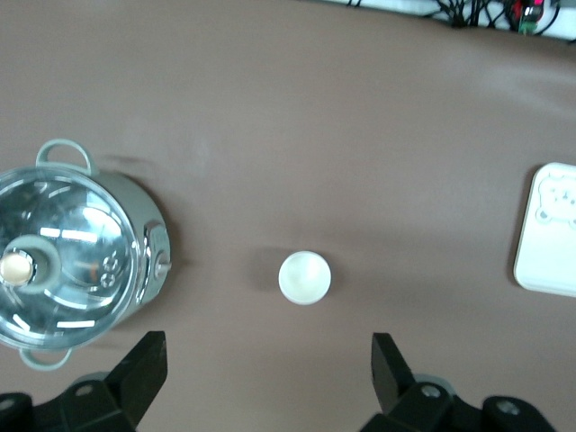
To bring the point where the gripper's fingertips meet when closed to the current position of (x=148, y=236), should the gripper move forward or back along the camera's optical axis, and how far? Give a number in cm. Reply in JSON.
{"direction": "forward", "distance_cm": 31.5}

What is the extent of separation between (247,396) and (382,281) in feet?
1.02

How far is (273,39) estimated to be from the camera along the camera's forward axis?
57.0cm

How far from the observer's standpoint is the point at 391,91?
584 mm

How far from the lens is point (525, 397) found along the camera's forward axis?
0.63 m

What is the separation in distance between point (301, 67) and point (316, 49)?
3.9cm

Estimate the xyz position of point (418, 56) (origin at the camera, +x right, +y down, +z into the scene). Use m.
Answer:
(0.214, -0.275, 0.582)

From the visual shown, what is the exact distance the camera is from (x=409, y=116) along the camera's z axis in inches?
23.14

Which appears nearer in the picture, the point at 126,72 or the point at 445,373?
the point at 126,72

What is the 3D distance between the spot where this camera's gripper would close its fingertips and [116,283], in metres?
0.42

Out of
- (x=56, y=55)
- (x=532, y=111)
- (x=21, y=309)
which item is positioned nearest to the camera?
(x=21, y=309)

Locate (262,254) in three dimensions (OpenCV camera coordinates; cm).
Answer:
(-4.8, 5.8, 59.4)

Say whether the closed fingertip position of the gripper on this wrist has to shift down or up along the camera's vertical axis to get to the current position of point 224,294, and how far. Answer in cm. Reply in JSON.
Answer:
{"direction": "down", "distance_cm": 6.6}

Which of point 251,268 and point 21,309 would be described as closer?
point 21,309

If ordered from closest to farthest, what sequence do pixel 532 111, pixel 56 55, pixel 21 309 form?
1. pixel 21 309
2. pixel 56 55
3. pixel 532 111

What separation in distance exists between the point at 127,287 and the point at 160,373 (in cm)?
36.0

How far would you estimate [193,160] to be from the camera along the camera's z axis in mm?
578

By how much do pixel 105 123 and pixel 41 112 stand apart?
10.3 centimetres

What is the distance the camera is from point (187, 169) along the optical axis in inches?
22.79

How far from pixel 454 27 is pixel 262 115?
1.170 ft

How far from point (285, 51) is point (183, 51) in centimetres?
16.8

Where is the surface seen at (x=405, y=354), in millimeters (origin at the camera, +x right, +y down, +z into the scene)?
(203, 238, 615)

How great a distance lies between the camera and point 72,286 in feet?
1.70

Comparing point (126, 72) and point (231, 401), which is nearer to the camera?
point (126, 72)

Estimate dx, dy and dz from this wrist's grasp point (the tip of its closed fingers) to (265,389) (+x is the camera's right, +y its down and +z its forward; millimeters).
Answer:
(-33, 235, 445)

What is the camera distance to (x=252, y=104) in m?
0.58

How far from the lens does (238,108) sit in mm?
576
